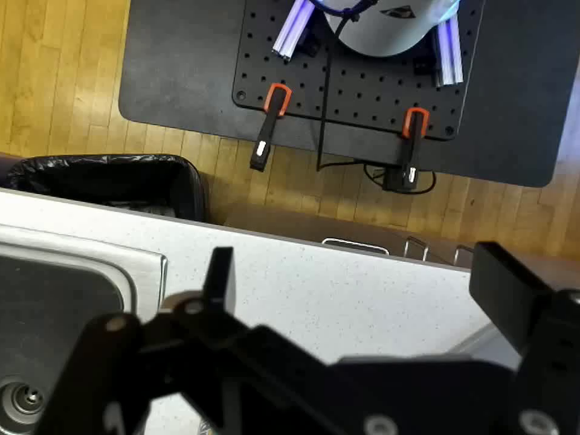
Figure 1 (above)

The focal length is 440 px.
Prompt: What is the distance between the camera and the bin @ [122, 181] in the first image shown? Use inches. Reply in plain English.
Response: It's 36.1 inches away.

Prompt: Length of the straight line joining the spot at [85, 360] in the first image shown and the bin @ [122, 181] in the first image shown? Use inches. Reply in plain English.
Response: About 34.9 inches.

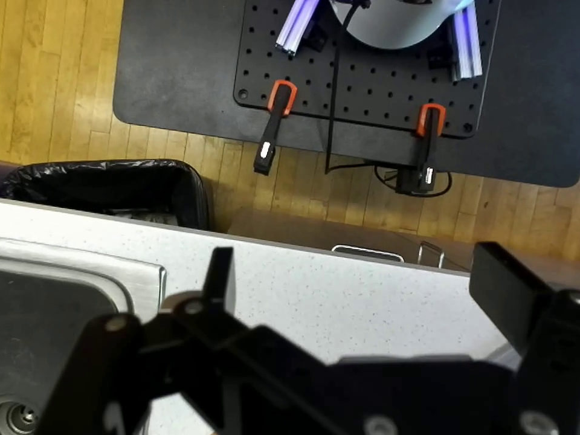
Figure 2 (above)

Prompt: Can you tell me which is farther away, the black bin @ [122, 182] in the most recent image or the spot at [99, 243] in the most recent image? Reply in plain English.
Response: Probably the black bin @ [122, 182] in the most recent image.

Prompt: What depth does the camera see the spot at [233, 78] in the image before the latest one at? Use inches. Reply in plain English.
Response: Looks like 22.6 inches.

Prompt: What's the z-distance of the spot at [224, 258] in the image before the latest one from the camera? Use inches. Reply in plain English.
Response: Roughly 5.7 inches.

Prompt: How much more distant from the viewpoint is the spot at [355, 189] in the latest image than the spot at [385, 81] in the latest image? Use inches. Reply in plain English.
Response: Close to 33.6 inches.

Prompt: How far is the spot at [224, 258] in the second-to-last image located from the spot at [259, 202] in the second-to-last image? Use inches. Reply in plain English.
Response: I'd say 50.2 inches.

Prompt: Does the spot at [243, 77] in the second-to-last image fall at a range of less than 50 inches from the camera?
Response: Yes

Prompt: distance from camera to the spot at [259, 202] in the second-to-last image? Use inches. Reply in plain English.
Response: Roughly 55.8 inches.

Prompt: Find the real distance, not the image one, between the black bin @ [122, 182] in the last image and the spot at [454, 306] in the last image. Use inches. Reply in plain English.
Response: Roughly 25.6 inches.

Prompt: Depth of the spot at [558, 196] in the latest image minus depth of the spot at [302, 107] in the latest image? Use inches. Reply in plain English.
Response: Estimated 35.2 inches.

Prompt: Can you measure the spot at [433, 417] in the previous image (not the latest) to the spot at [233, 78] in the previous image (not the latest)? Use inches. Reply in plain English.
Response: Roughly 21.5 inches in a straight line.

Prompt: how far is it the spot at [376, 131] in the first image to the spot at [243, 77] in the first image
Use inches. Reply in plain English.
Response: 7.5 inches

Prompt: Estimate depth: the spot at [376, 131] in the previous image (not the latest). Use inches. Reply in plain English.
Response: It's roughly 23.7 inches from the lens.

